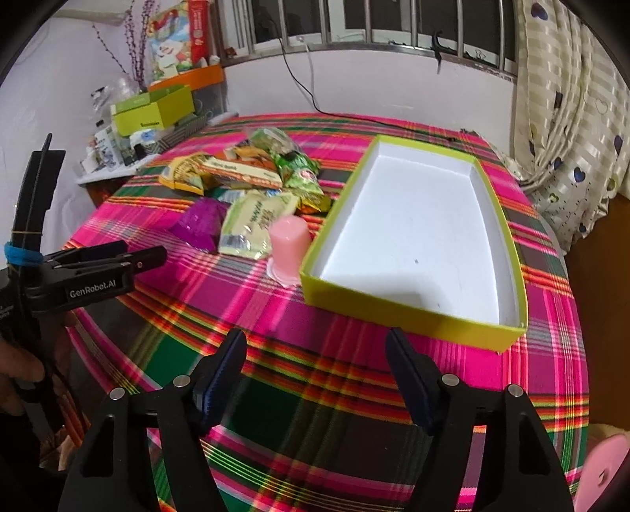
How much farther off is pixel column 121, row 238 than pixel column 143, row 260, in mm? It's 93mm deeper.
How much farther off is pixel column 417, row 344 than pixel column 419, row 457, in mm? It's 48mm deeper.
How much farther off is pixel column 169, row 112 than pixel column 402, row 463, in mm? It's 395mm deeper.
